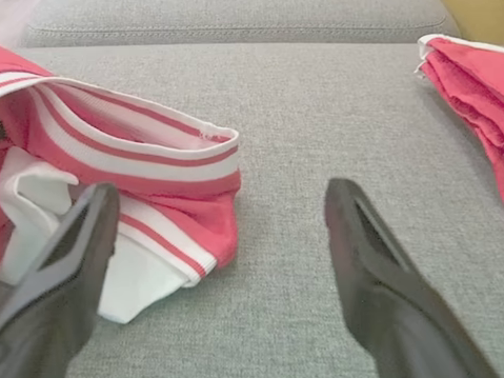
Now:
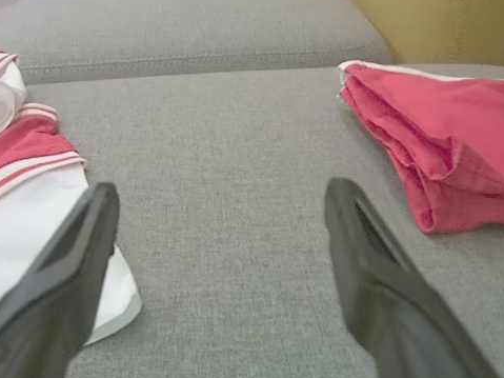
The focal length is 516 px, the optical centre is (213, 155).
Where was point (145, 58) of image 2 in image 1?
[205, 26]
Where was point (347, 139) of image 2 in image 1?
[426, 116]
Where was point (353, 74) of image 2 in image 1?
[436, 47]
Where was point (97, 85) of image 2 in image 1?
[161, 49]
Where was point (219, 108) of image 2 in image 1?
[288, 78]
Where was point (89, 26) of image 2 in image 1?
out of view
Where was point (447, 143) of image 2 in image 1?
out of view
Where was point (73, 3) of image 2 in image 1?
out of view
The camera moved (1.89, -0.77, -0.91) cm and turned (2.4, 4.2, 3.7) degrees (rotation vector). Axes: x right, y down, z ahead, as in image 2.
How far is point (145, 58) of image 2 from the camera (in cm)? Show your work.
In image 1: (205, 26)
Lens distortion: small
Corrected for the turn = (205, 26) rotated by (-2.4, -4.2, -3.7) degrees = (160, 50)
Parallax in x = 160 - 145 = 15 px
Pixels from centre = 160 - 213 = -53 px
Depth = (focal length * move right - pixels from centre * move ahead) / parallax = (516 * 1.89 - (-53) * (-0.91)) / 15 = (975.24 - 48.23) / 15 = 927.01 / 15 = 61.8 cm
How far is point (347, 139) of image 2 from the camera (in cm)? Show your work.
In image 1: (426, 116)
Lens distortion: small
Corrected for the turn = (426, 116) rotated by (-2.4, -4.2, -3.7) degrees = (380, 126)
Parallax in x = 380 - 347 = 33 px
Pixels from centre = 380 - 213 = 167 px
Depth = (focal length * move right - pixels from centre * move ahead) / parallax = (516 * 1.89 - 167 * (-0.91)) / 33 = (975.24 - (-151.97)) / 33 = 1127.21 / 33 = 34.2 cm
